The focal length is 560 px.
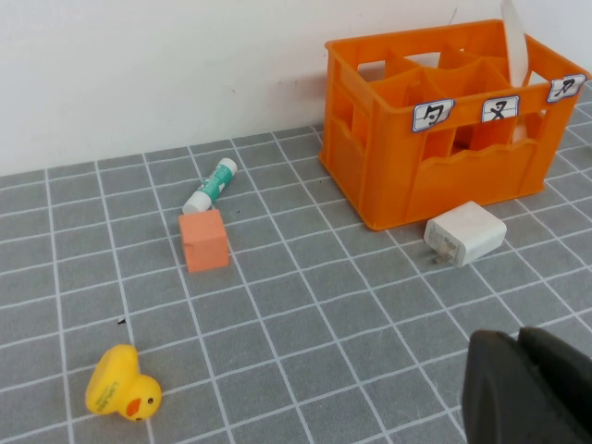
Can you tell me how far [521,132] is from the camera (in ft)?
1.79

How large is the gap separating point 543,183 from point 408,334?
0.866ft

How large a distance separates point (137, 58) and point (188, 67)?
5.2 centimetres

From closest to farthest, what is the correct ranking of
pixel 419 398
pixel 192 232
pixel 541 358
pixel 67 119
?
pixel 541 358 → pixel 419 398 → pixel 192 232 → pixel 67 119

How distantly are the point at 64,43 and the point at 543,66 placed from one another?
1.521ft

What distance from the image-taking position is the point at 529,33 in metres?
0.71

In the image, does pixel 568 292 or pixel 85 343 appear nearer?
pixel 85 343

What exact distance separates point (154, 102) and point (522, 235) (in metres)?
0.40

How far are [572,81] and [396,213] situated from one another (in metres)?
0.19

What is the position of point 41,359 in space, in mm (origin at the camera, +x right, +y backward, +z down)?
(-185, -415, 96)

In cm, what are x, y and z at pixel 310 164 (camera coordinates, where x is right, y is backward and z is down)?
(1.9, -61.6, -7.2)

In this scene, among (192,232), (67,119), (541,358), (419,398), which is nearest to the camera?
(541,358)

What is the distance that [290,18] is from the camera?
583mm

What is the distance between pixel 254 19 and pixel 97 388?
15.24 inches

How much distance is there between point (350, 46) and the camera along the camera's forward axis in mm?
558

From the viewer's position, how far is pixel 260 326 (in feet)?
1.46

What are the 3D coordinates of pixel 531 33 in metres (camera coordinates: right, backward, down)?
(0.300, -0.709, -0.246)

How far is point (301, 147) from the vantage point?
25.22 inches

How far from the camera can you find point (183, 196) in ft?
1.85

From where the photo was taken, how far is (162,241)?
1.684 ft

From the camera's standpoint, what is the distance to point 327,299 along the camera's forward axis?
1.543ft

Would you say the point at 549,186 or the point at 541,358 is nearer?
the point at 541,358

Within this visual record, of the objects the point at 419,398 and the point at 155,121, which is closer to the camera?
the point at 419,398
